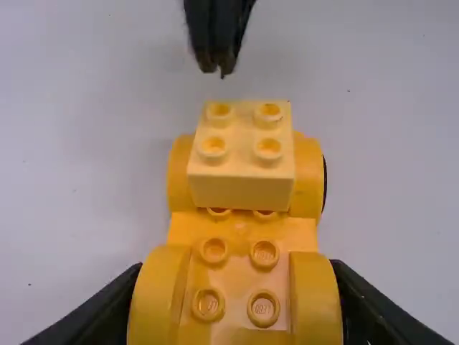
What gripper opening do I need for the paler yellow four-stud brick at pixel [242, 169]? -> approximately 3.3 cm
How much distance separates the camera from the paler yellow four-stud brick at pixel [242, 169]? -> approximately 8.5 cm
